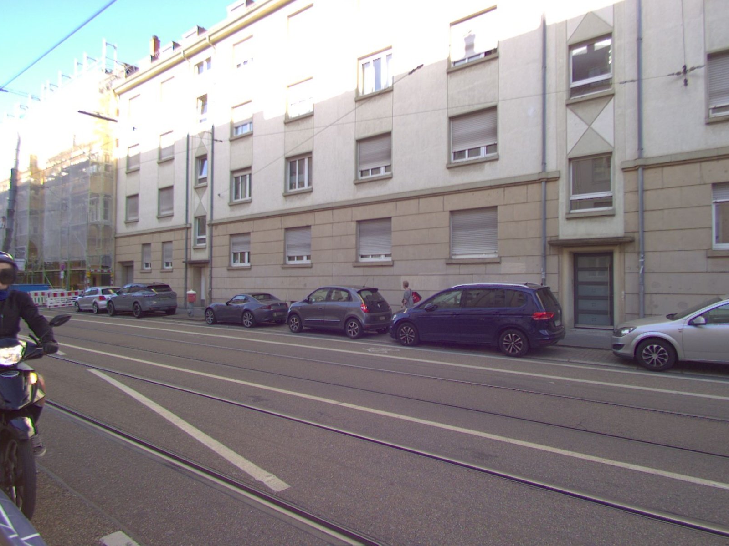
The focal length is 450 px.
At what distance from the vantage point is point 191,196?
25.4 metres

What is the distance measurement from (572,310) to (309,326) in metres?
7.96

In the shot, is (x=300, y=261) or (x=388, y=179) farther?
(x=300, y=261)

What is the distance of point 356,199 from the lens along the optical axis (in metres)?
18.3

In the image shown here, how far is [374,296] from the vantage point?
14364 mm

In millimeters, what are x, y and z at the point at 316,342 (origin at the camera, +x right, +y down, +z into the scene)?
(-1315, 1866, 12502)

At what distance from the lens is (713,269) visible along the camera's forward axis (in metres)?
11.4

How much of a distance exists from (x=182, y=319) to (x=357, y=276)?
26.4ft

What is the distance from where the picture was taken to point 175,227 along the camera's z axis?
26.1 meters

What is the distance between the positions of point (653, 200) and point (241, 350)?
11.2 meters

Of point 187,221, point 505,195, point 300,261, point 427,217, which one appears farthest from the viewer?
point 187,221

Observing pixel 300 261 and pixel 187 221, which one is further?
pixel 187 221

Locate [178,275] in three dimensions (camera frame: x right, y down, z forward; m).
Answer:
(-10.70, 0.14, 25.90)

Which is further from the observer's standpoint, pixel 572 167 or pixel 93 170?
pixel 93 170

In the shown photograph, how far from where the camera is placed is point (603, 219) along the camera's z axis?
42.4 ft

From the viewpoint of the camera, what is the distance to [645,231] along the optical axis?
12251mm

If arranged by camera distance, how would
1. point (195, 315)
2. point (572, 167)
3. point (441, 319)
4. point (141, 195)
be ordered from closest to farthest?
point (441, 319), point (572, 167), point (195, 315), point (141, 195)

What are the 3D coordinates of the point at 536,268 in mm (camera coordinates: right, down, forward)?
(5224, -131, 13953)

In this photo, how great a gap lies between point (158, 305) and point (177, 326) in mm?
4246

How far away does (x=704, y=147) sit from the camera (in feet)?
38.1

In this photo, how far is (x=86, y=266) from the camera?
33.8 meters

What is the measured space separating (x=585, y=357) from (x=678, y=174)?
5.61 meters

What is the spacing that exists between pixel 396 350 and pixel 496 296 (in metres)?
2.70
